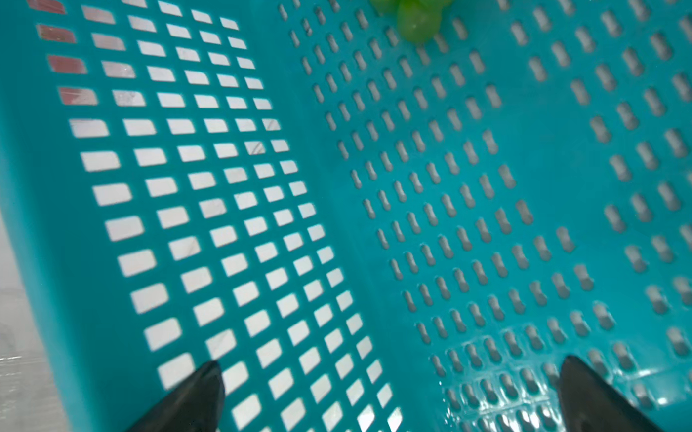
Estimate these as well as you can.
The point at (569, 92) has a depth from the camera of 11.3 centimetres.
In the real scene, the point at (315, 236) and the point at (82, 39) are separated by 10.4 centimetres, point to point.
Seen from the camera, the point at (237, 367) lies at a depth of 11.5 centimetres.
